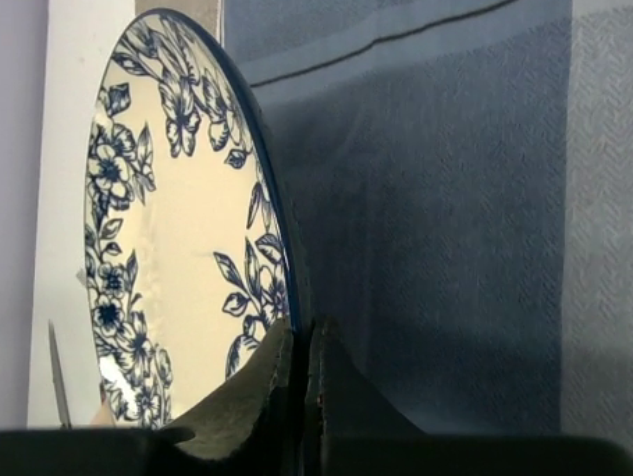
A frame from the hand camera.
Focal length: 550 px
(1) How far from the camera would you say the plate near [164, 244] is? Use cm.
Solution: 25.1 cm
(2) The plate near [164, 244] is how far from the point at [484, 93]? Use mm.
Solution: 150 mm
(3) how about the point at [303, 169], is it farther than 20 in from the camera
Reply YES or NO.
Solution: NO
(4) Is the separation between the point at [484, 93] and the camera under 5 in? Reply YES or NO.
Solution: NO
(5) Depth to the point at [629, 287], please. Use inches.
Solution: 6.2 in
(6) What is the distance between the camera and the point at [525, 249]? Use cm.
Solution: 18.3 cm
